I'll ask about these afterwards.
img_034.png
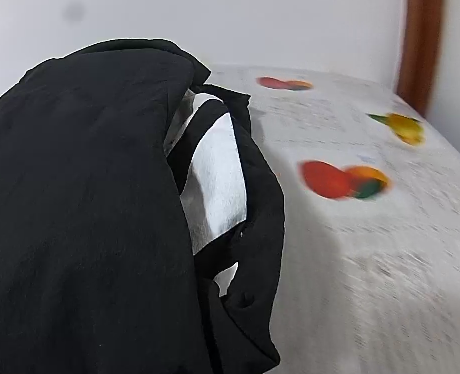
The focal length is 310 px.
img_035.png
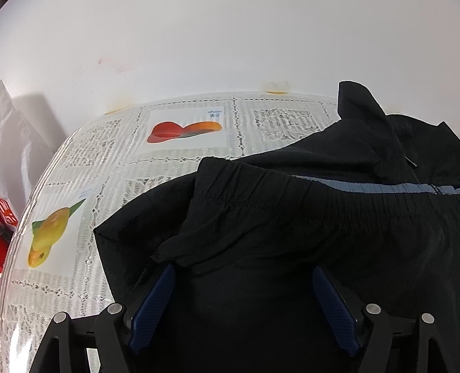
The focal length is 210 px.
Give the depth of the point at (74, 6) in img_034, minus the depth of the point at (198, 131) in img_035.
19.3 centimetres
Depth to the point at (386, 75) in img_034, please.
roughly 52.8 centimetres
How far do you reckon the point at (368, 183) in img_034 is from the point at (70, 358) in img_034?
roughly 25.5 centimetres
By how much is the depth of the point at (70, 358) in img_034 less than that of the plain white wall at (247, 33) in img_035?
15.3 centimetres
